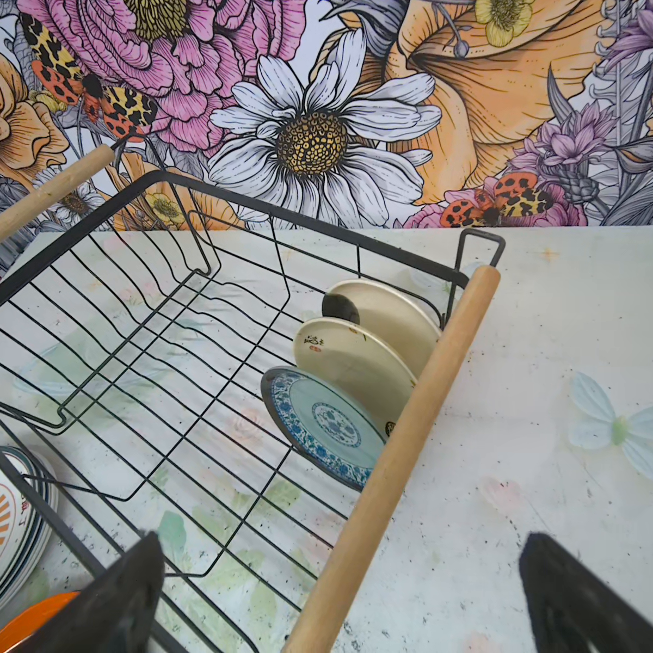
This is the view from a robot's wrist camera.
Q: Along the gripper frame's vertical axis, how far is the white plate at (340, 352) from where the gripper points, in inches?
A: Down 2.7 inches
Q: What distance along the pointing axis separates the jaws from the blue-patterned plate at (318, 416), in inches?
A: 8.7 inches
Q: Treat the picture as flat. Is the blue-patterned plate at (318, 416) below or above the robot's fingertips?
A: Above
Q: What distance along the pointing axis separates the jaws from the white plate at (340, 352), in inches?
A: 9.2 inches
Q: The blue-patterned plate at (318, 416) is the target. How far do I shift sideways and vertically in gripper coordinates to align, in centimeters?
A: Left 2.0 centimeters, down 12.4 centimeters
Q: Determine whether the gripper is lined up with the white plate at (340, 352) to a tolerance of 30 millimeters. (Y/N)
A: N
